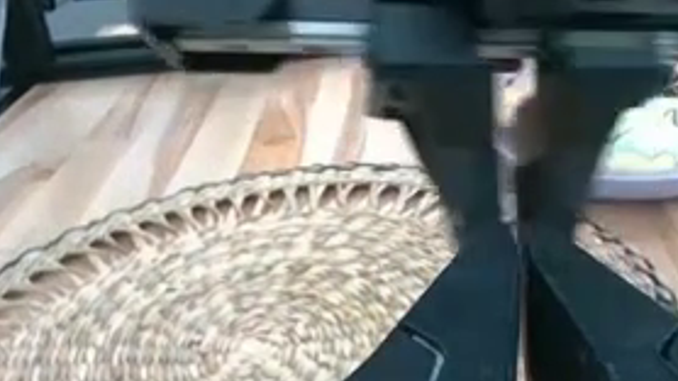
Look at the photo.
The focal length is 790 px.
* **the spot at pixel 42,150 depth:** 63.9 cm
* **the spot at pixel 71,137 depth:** 65.2 cm
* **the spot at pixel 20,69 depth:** 77.3 cm
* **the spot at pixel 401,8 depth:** 18.5 cm
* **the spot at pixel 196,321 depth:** 39.5 cm
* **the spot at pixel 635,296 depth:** 8.0 cm
